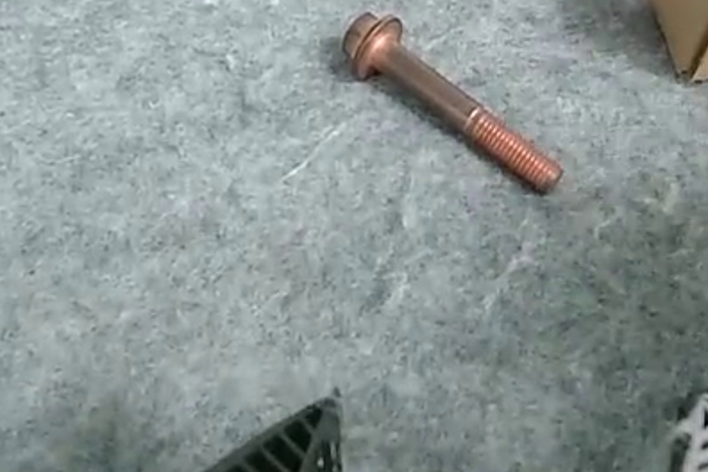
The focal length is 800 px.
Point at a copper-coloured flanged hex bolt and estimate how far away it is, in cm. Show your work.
Location: (374, 49)
Endpoints: (352, 25), (532, 188)
Size in the image = √((532 − 352)² + (188 − 25)²) = 243 px
Physical size ≈ 7.2 cm
Distance = focal length × physical size ÷ size in the image = 800 × 7.2 ÷ 243 = 23.7 cm
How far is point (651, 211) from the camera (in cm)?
22.4
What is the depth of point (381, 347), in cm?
20.1
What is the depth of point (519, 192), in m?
0.226
